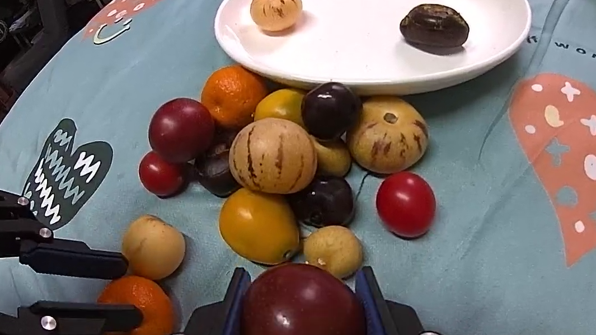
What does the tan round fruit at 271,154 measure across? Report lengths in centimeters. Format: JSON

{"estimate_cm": 4}

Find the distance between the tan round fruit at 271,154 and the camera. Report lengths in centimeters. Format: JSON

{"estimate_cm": 15}

